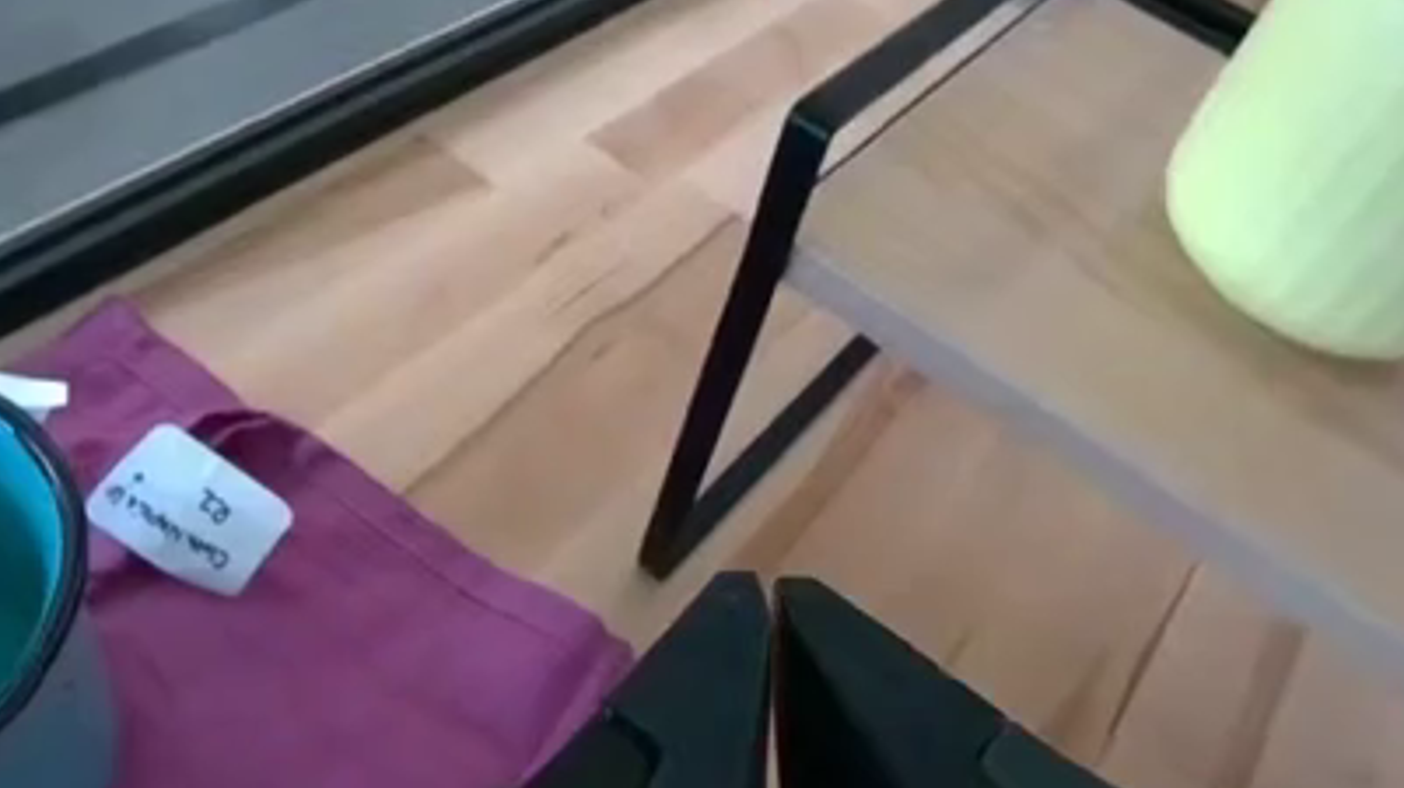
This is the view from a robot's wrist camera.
Does the small white tag at x=180, y=502 fit in 60 mm of space side to side? Answer: Yep
Work out how long the small white tag at x=180, y=502 is. Report lengths in mm. Answer: 56 mm
Could you estimate how far the small white tag at x=180, y=502 is from the camera, in mm? Answer: 349 mm
